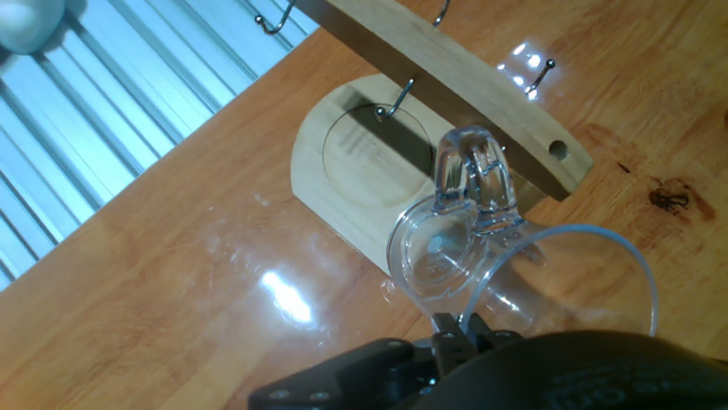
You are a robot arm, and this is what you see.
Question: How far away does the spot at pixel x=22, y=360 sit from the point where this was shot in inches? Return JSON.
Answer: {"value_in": 16.8}

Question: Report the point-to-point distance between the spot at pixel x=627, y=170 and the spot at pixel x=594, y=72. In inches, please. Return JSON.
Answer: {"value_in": 3.8}

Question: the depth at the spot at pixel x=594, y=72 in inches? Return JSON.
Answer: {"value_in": 18.9}

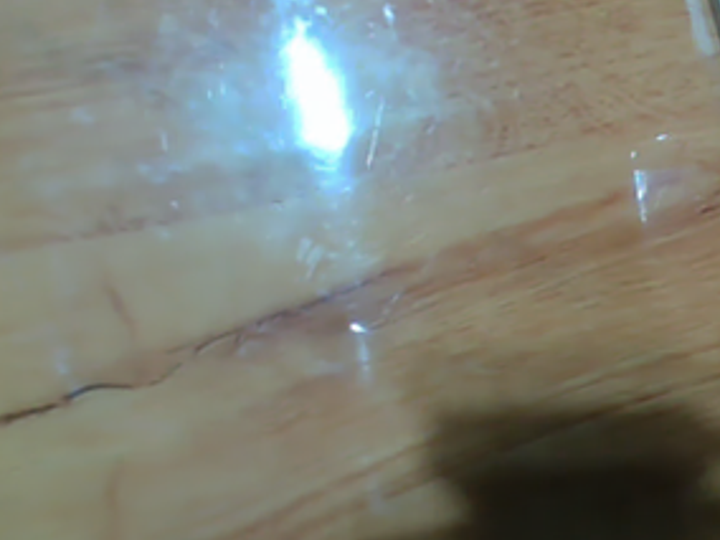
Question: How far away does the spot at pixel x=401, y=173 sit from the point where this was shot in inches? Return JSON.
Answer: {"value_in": 16.4}

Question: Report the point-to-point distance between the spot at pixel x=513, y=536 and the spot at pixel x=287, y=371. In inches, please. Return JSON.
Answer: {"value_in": 4.1}

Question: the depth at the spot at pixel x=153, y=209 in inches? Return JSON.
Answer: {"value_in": 16.4}

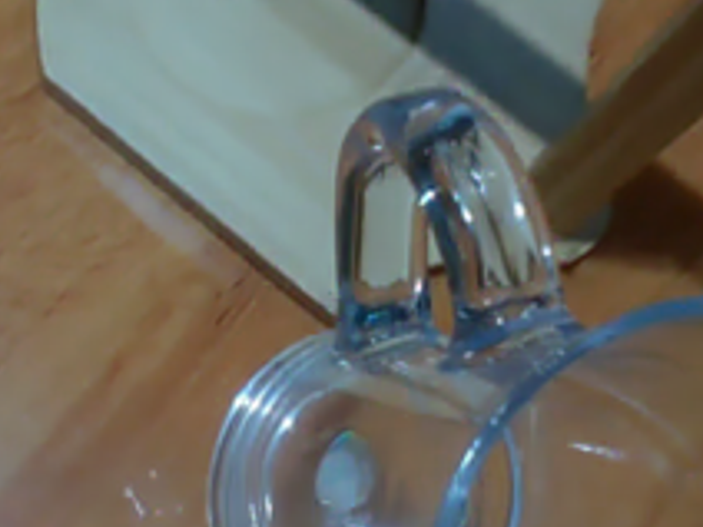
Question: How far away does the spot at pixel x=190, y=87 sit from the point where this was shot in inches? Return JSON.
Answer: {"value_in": 18.3}

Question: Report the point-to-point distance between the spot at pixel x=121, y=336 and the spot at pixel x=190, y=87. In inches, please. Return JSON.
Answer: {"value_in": 3.2}

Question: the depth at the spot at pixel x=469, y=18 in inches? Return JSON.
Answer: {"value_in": 19.5}

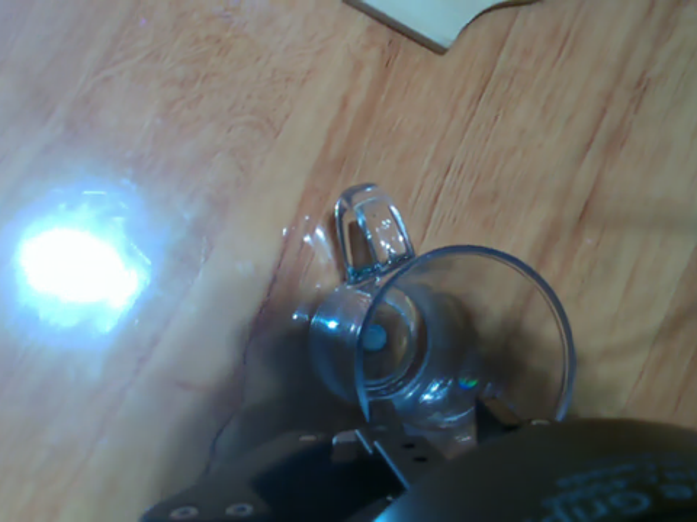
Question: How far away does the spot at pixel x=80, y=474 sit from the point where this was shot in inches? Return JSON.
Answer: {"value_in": 13.1}

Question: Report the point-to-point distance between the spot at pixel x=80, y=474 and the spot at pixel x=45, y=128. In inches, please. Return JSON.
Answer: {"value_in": 7.1}

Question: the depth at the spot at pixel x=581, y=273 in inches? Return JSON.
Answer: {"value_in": 16.6}

